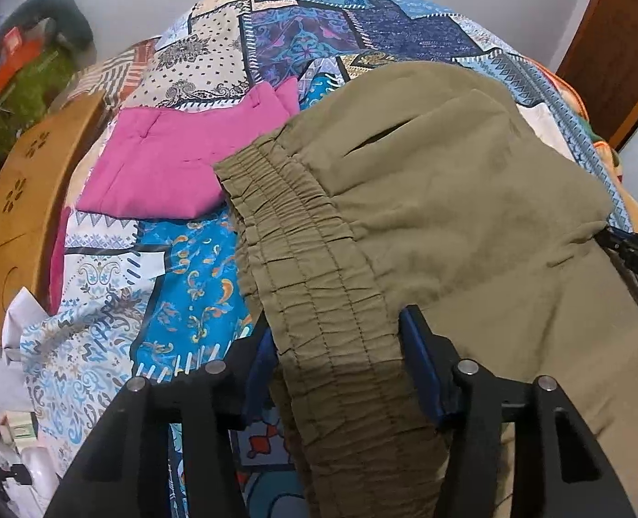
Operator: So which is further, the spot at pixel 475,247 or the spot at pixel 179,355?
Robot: the spot at pixel 179,355
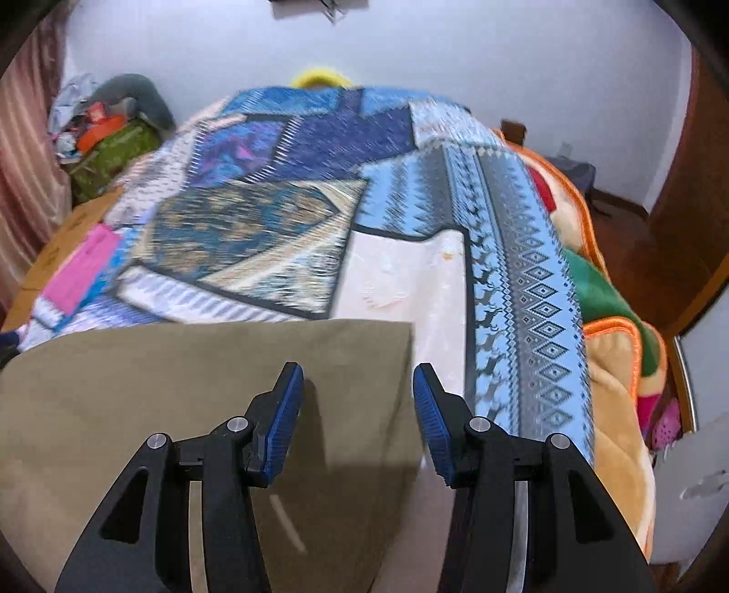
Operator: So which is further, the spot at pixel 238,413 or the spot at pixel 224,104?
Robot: the spot at pixel 224,104
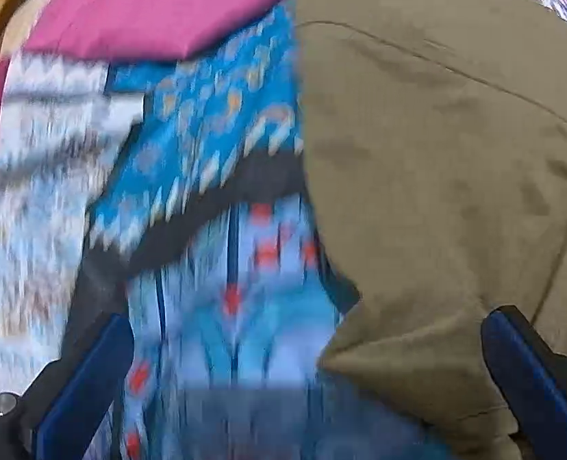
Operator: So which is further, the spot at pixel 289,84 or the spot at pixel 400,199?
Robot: the spot at pixel 289,84
